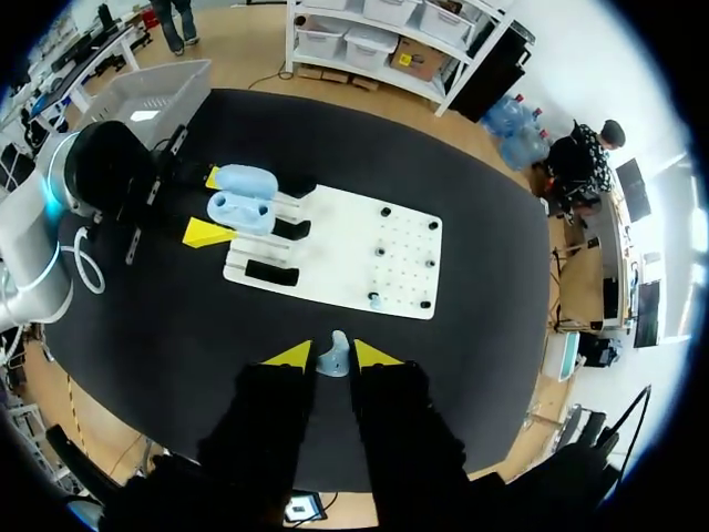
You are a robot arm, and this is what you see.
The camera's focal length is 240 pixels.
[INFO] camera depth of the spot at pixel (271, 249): 294 mm
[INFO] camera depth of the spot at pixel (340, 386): 285 mm
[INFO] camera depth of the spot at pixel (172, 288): 265 mm
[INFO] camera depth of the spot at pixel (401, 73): 1226 mm
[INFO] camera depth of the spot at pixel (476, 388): 315 mm
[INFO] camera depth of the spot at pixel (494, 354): 332 mm
